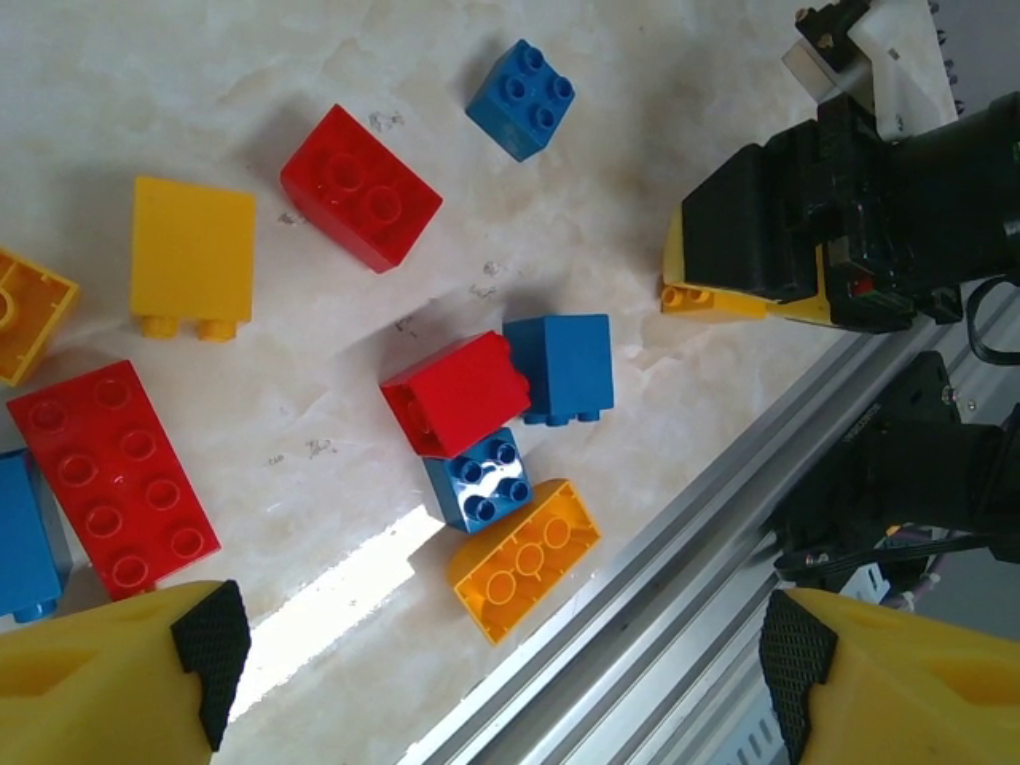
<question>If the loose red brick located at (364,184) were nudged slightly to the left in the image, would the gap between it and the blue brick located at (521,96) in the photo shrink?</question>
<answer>No</answer>
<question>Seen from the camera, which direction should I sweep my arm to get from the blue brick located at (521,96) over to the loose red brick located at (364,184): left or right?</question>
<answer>Left</answer>
